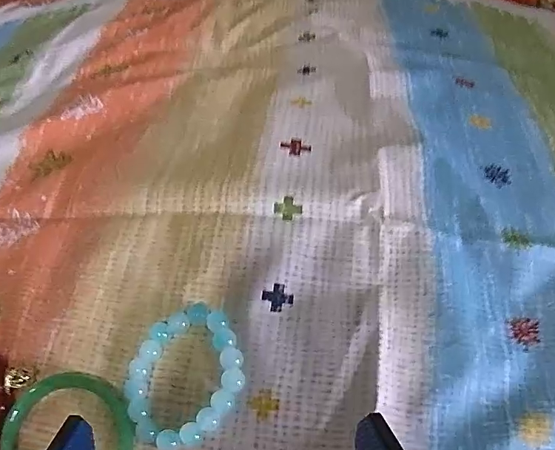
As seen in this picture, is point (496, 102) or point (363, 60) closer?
point (496, 102)

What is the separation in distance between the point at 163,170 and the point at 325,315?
0.15 metres

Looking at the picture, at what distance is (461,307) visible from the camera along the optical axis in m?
0.23

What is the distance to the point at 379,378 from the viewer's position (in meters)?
0.20

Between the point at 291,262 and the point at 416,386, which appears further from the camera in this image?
the point at 291,262

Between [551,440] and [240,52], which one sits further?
[240,52]

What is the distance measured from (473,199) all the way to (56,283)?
0.868 feet

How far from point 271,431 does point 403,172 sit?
0.18 m

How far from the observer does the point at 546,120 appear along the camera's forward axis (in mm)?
341

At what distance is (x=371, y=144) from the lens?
0.996 ft

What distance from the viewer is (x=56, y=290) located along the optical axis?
247mm

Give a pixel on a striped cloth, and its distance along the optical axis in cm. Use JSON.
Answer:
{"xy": [330, 244], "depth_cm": 25.5}

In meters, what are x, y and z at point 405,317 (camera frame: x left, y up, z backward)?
(-0.067, -0.046, -0.229)

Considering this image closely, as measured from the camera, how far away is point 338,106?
1.104 ft

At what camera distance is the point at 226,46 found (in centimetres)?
42.3

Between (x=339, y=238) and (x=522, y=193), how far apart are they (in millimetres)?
139

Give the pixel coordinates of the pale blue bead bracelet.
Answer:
(186, 377)

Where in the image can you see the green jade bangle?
(123, 438)

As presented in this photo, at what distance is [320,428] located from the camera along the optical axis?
0.19 meters

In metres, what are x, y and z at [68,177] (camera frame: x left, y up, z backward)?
(0.153, 0.040, -0.313)
